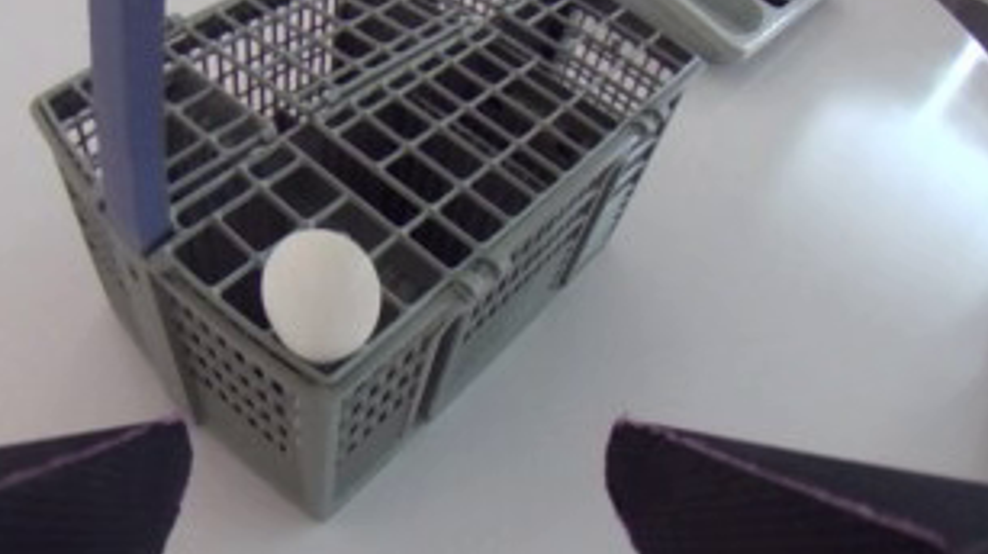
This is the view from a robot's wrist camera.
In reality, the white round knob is 2.8 centimetres wide.
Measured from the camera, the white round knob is 16.9 centimetres away.
